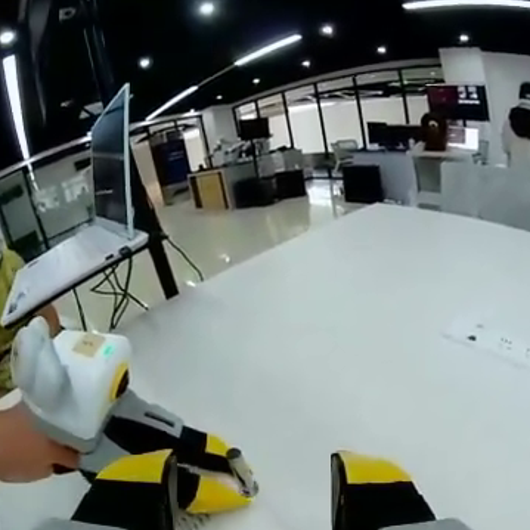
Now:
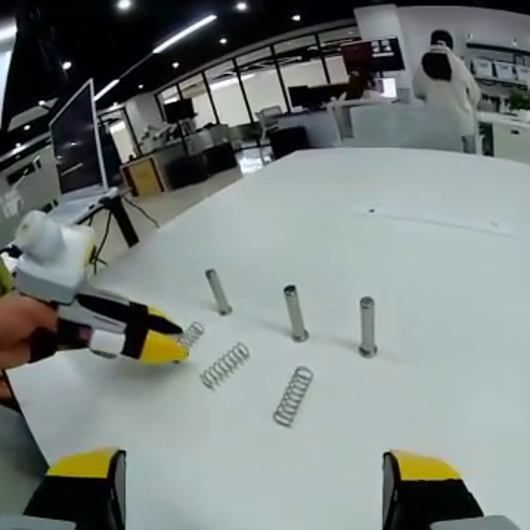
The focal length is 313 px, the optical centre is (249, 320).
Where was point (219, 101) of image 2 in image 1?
[295, 124]
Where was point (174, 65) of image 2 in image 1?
[255, 81]
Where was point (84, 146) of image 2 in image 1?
[116, 173]
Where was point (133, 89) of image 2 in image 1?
[211, 99]
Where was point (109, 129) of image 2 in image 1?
[183, 134]
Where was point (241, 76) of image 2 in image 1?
[320, 102]
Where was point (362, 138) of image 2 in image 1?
[446, 199]
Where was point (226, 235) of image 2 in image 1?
[273, 327]
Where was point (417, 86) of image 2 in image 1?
[503, 143]
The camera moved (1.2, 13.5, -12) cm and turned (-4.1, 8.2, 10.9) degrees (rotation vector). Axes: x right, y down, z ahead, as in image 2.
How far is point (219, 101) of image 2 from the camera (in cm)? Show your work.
Same point in image 1: (295, 124)
Lens distortion: too large to triangulate
Depth by eye ≈ 487.6 cm
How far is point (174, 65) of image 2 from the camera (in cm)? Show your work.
Same point in image 1: (255, 81)
Lens distortion: too large to triangulate
Depth by eye ≈ 442.4 cm
